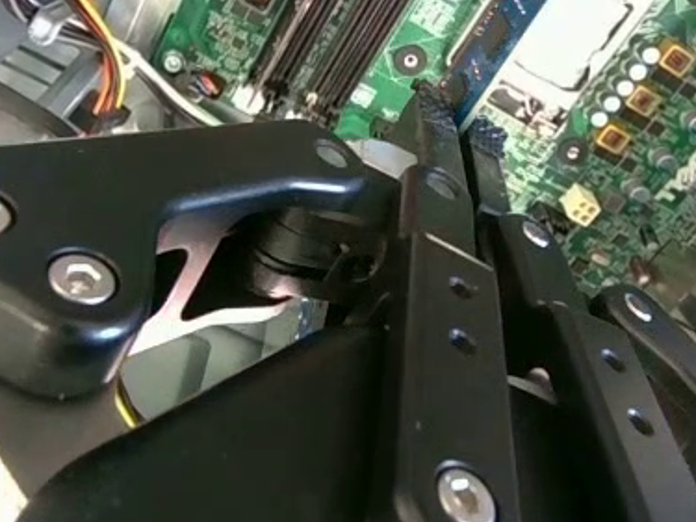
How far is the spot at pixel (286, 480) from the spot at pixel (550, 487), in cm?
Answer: 3.0cm or so.
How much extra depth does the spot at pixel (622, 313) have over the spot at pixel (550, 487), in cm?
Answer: I'd say 3.4cm.
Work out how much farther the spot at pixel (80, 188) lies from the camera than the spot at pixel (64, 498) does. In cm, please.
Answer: Around 2.5cm, I think.
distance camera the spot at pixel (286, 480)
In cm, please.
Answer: That's 6.7cm.
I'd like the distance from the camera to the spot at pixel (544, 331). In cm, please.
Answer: The camera is 10.0cm from the spot at pixel (544, 331).
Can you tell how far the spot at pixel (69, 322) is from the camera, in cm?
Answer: The spot at pixel (69, 322) sits about 6.9cm away.
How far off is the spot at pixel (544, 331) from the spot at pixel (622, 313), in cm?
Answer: I'd say 2.2cm.
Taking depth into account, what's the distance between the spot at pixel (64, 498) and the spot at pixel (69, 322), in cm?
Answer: 1.7cm
